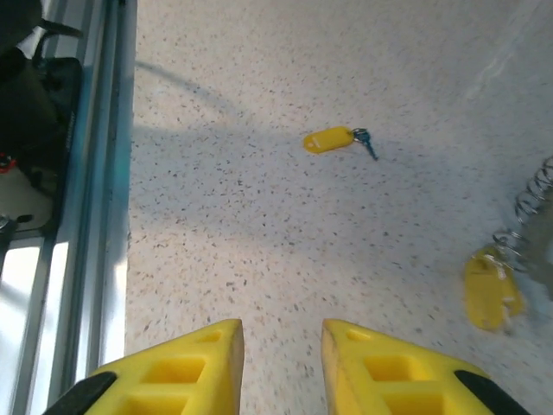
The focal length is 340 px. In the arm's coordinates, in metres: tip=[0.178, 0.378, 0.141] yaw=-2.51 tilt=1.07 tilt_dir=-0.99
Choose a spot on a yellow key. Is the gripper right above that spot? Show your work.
Yellow key: pixel (337, 137)
Where the gripper would land: (260, 394)
Gap right in the picture ~ 0.064 m
Gap up in the picture ~ 0.207 m
Picture right, in the arm's axes = (cos(yaw), sin(yaw)) = (cos(-2.51), sin(-2.51)) = (-0.807, -0.590)
Picture up, in the arm's axes = (-sin(yaw), cos(yaw)) = (0.590, -0.807)
Move = gap right * picture right + gap up * picture up = 0.064 * (-0.807, -0.590) + 0.207 * (0.590, -0.807) = (0.070, -0.205) m
Goal = tip + move = (0.178, 0.378) + (0.070, -0.205) = (0.248, 0.173) m
Distance to move = sqrt(0.070**2 + (-0.205)**2) = 0.217 m
Lined up (within 0.02 m)? 0.217 >= 0.02, so no
